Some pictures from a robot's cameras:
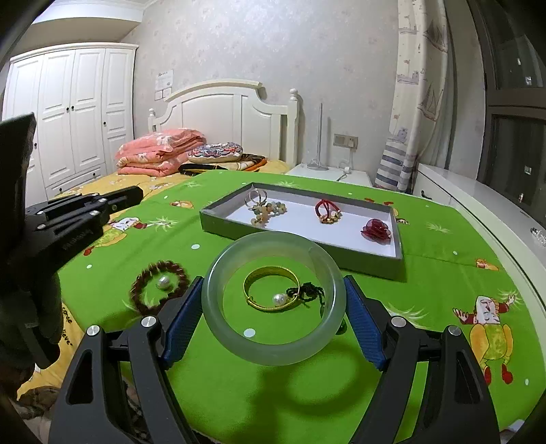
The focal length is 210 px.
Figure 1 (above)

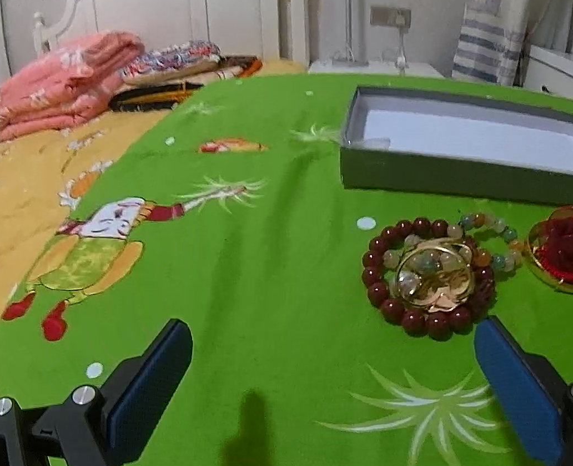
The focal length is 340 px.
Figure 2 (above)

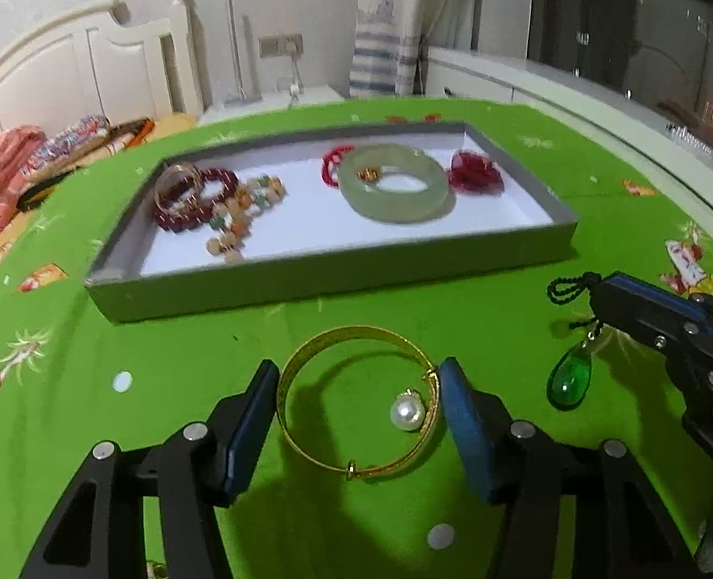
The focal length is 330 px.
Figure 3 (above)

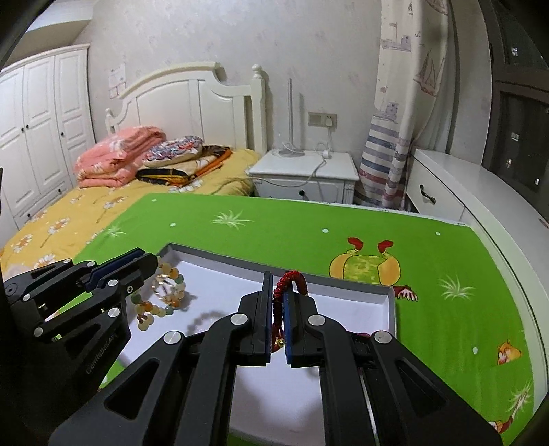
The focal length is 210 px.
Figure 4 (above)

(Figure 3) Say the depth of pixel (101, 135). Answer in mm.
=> 753 mm
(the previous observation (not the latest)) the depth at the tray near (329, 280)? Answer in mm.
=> 163 mm
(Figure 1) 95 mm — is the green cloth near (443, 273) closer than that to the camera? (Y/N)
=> N
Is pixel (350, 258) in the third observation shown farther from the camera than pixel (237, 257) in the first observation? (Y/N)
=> Y
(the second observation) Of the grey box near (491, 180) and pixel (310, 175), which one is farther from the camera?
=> pixel (310, 175)
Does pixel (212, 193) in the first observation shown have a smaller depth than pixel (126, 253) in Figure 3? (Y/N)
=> N
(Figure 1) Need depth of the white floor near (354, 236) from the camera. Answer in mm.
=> 311 mm
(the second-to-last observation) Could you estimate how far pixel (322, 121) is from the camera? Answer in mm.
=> 370 mm
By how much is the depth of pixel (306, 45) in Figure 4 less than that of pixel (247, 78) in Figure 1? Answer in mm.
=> 469 mm
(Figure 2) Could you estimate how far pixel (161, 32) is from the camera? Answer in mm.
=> 1320 mm
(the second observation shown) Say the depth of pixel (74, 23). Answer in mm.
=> 1298 mm
